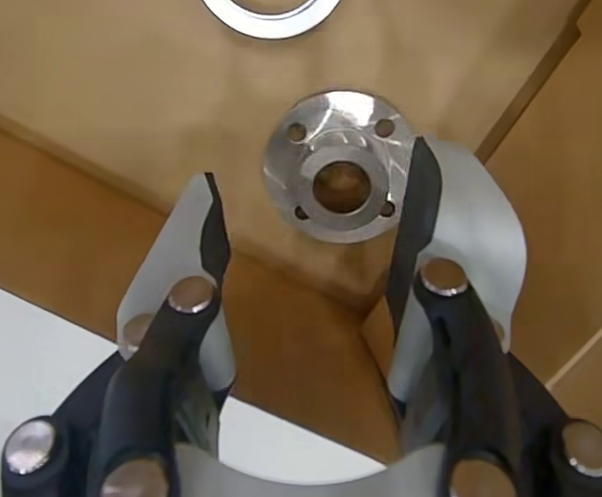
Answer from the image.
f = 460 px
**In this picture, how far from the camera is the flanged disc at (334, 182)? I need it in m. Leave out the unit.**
0.176

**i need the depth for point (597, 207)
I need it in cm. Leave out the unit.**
12.8

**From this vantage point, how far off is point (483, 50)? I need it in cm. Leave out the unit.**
15.0

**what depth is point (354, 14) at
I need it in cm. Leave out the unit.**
14.9

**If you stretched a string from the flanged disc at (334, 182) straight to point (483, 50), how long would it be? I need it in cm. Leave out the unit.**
7.3

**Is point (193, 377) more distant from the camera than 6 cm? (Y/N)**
Y

